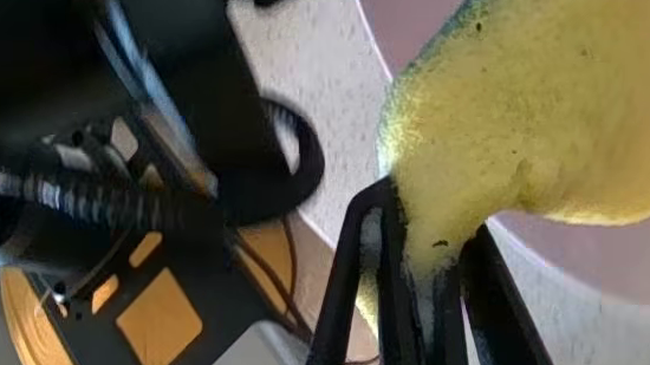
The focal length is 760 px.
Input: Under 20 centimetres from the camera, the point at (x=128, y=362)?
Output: Nope
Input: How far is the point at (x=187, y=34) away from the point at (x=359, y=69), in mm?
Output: 261 millimetres
